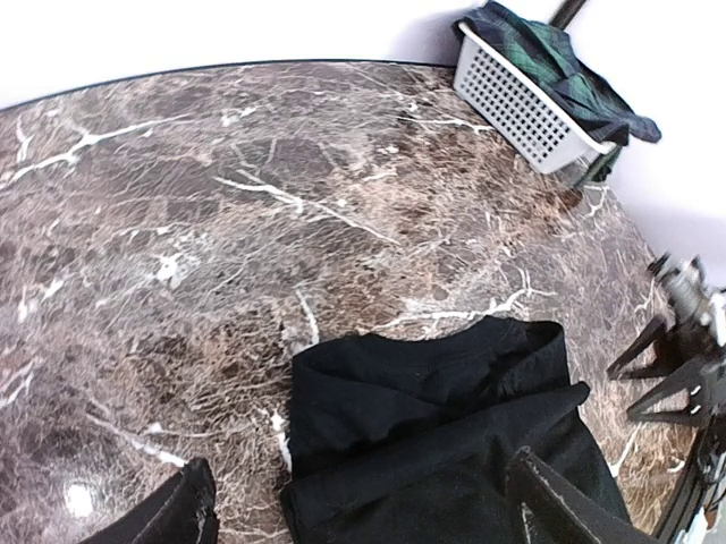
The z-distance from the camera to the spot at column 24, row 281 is 8.3 in.
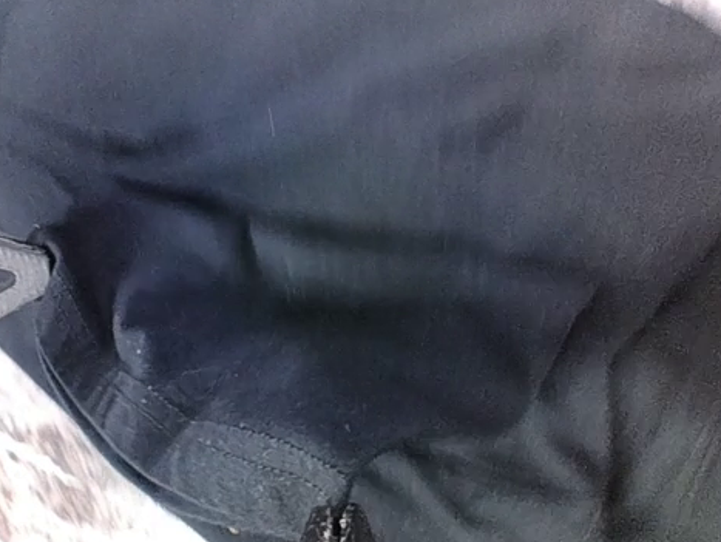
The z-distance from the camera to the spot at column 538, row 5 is 6.9 in.
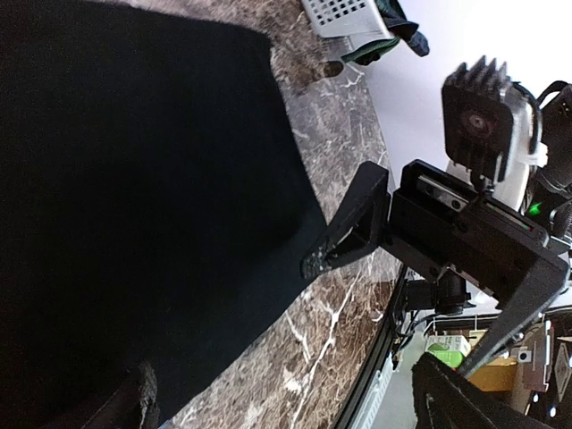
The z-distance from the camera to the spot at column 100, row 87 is 5.2 in.
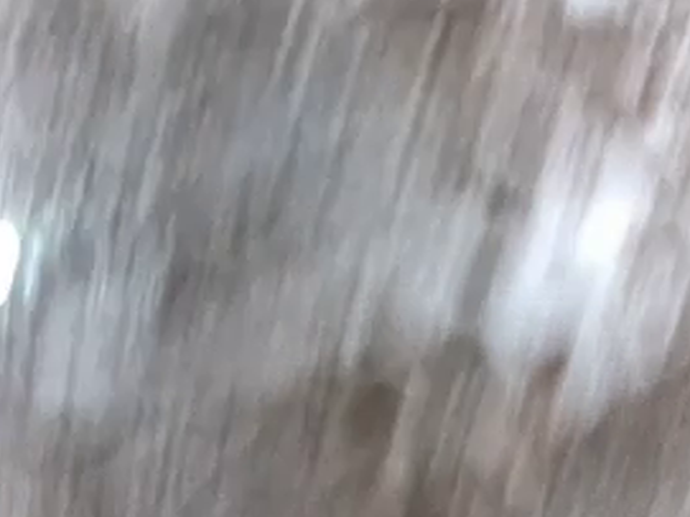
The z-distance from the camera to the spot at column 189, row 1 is 3.6 in.
